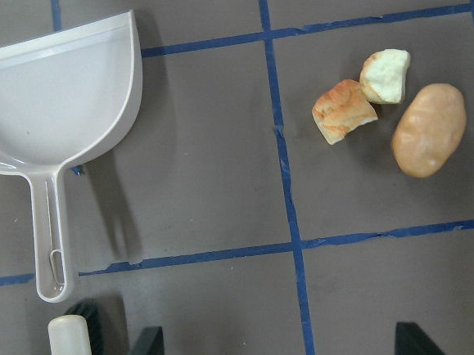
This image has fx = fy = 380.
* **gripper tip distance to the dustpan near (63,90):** 39.6 centimeters
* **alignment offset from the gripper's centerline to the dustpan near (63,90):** left: 22.5 centimeters; up: 15.1 centimeters
